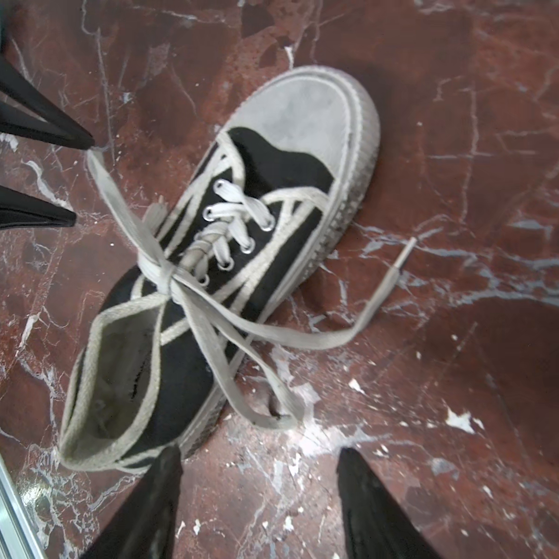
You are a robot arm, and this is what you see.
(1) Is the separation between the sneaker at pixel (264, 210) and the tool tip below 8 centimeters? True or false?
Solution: false
